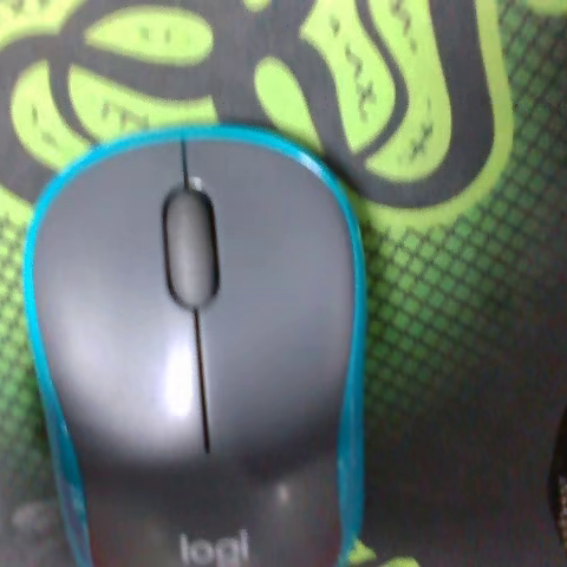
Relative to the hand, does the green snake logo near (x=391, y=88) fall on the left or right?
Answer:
right
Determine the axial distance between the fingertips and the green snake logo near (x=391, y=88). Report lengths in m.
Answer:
0.033
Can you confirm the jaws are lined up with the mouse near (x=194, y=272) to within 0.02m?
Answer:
no
